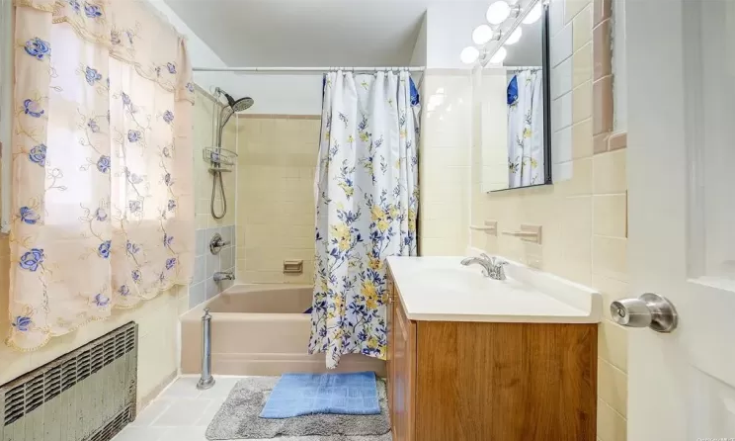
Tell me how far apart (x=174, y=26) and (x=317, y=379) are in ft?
7.22

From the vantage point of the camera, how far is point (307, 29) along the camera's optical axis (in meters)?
2.20

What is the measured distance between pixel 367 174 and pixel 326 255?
0.55m

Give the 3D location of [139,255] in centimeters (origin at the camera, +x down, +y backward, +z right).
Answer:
(16, -151, -105)

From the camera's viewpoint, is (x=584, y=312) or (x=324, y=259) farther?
(x=324, y=259)

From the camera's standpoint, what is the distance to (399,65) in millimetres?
2717

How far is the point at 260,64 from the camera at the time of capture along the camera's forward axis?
110 inches

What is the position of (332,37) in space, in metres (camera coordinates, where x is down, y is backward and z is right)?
(-1.28, -2.30, -0.25)

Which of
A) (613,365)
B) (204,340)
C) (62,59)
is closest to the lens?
(613,365)

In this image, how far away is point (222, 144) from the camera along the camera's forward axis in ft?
8.64

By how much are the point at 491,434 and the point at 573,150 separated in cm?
84

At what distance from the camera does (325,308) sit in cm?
194

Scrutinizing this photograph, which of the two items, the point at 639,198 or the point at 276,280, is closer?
the point at 639,198

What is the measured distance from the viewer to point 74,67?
44.1 inches

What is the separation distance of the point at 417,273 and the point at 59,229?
131 centimetres

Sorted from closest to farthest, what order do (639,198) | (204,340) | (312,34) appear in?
1. (639,198)
2. (204,340)
3. (312,34)

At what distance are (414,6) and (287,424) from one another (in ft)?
7.78

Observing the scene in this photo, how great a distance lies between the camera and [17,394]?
1062 mm

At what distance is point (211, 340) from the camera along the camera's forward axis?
201 centimetres

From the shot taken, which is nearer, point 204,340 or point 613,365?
point 613,365

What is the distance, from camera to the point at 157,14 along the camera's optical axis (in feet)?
5.44

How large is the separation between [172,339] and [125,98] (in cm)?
135

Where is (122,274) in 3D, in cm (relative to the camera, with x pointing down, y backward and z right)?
(23, -142, -106)
